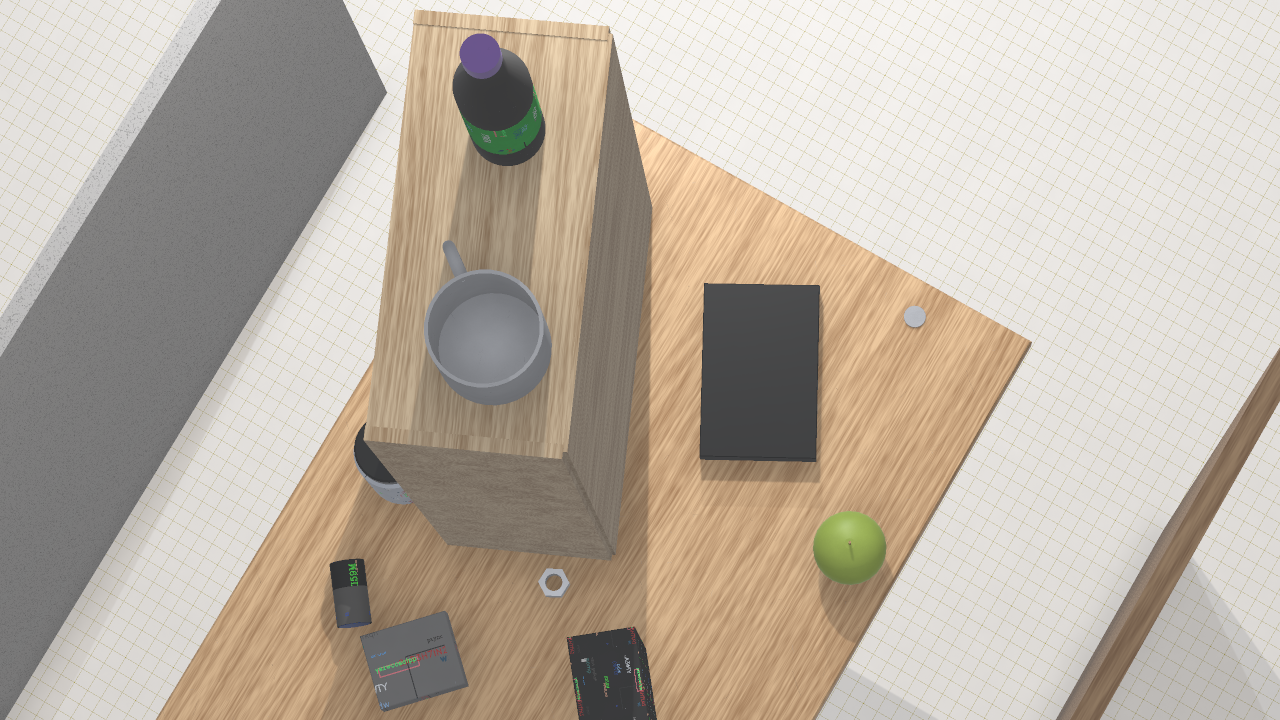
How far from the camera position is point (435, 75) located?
2930 mm

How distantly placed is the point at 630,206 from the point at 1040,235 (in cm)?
102.3

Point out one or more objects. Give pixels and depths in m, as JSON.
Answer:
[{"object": "battery", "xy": [350, 593], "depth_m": 3.457}, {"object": "nut", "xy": [551, 573], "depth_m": 3.470}]

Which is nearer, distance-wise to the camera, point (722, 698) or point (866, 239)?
point (722, 698)

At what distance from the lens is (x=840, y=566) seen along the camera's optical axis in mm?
3413

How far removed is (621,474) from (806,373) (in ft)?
0.657

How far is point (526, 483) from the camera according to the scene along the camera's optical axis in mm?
3024

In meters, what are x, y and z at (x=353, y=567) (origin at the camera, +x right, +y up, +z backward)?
(-0.270, -0.195, -3.463)

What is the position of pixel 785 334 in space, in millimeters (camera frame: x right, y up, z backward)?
(138, 24, -3491)

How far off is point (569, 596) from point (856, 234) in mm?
863

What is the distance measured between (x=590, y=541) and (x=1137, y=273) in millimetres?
1050

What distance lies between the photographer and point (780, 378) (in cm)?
348.4

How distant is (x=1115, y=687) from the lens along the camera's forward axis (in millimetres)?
2893

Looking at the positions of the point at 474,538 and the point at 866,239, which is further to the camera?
the point at 866,239

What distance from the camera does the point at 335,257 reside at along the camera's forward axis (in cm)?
422.3

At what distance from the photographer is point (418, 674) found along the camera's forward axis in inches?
135.56

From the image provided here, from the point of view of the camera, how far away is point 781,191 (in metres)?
4.208
